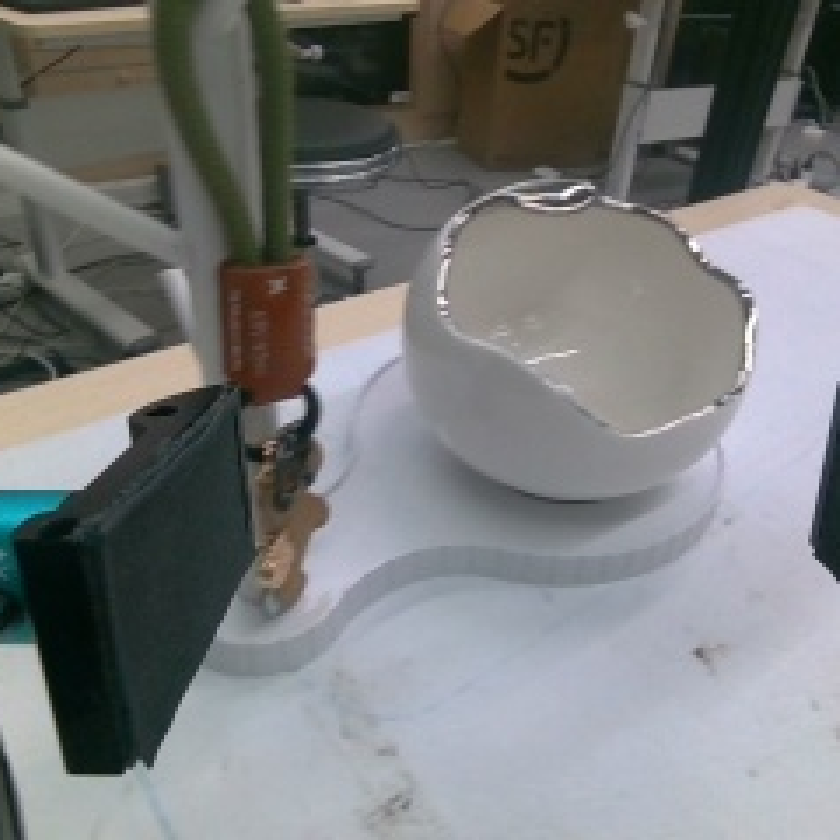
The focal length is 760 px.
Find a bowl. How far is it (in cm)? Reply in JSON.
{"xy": [575, 316], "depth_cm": 35.7}
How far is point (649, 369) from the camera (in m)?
0.34
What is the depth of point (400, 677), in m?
0.25
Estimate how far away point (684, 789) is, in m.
0.23
